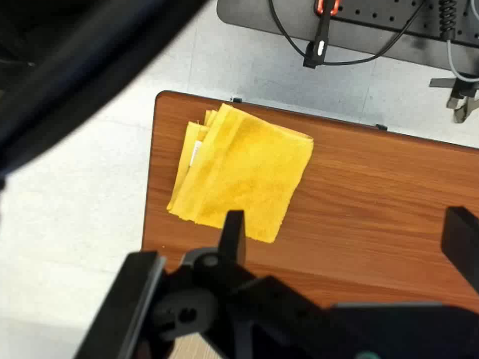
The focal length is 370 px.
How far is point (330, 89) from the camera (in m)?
1.178
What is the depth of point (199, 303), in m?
0.103
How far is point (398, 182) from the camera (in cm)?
55.1
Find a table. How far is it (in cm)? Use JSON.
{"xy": [387, 194], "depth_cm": 55.6}
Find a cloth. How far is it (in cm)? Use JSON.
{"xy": [247, 169], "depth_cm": 52.1}
